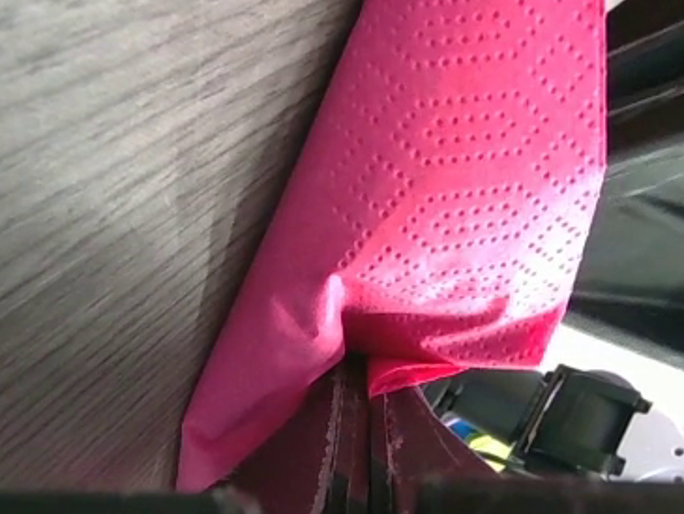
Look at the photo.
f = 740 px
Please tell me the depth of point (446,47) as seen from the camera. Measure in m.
About 0.091 m from the camera.
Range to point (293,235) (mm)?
I'd estimate 104 mm.
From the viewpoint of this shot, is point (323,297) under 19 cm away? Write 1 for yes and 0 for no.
1
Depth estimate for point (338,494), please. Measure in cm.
The camera is 7.6 cm from point (338,494).
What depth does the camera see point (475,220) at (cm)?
Looks like 9.9 cm.
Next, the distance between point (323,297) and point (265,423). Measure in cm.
About 2.5 cm apart.
